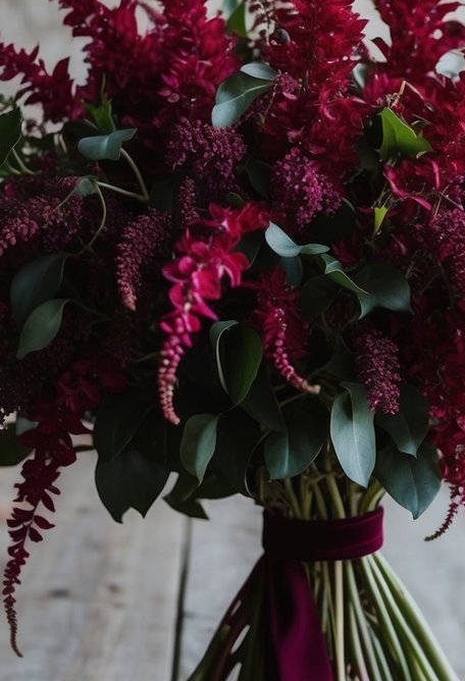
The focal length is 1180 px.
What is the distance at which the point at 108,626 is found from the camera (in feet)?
5.22

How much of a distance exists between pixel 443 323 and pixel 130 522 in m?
1.31

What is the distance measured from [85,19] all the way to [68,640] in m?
0.89

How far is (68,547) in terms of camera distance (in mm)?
1959

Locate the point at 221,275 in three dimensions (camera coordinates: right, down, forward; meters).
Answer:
(-0.01, -0.04, 0.77)

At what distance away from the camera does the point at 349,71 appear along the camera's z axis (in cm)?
84

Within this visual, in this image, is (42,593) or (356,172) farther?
(42,593)

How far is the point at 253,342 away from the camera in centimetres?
80

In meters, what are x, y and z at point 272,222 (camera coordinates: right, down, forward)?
(0.03, -0.08, 0.82)

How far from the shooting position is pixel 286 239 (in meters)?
0.81

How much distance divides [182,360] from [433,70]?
11.7 inches

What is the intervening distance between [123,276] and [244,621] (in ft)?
1.40

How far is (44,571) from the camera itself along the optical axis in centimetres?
183

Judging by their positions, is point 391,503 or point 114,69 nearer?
point 114,69

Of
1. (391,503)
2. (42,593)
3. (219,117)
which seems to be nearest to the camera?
(219,117)

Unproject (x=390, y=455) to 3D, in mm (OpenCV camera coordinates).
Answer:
(119, 87, 885)

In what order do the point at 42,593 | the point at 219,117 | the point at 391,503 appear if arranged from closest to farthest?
1. the point at 219,117
2. the point at 42,593
3. the point at 391,503

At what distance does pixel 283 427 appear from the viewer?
0.84 m

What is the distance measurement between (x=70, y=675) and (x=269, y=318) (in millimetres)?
796

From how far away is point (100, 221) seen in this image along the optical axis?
873 millimetres

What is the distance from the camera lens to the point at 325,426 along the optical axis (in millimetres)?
877

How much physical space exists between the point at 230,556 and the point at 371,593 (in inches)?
34.0
